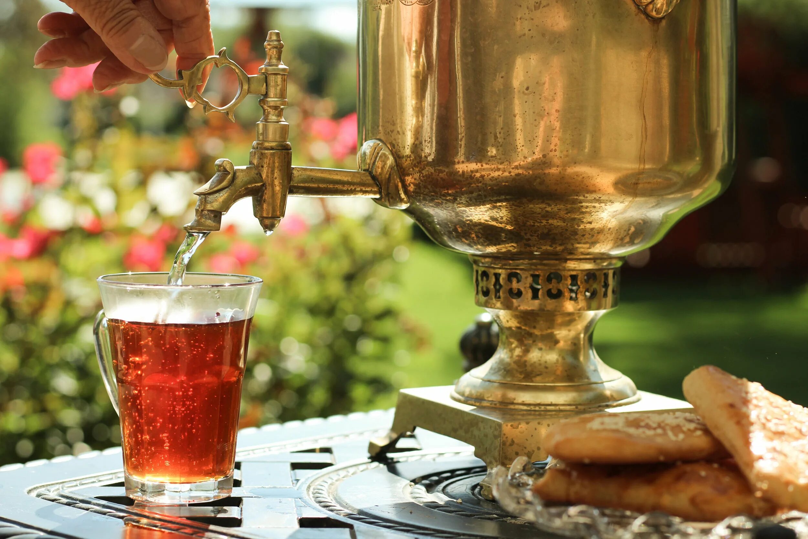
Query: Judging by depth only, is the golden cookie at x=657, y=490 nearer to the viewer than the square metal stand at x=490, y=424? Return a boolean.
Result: True
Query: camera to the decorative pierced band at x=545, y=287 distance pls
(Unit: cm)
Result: Roughly 104.1 cm
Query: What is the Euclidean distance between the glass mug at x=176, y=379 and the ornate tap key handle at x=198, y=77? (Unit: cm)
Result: Roughly 20.6 cm
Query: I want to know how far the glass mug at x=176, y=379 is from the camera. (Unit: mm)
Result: Roughly 912 mm
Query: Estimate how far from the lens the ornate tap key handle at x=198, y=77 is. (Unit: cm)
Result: Roughly 100.2 cm
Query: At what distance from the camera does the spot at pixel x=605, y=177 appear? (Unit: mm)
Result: Roughly 985 mm
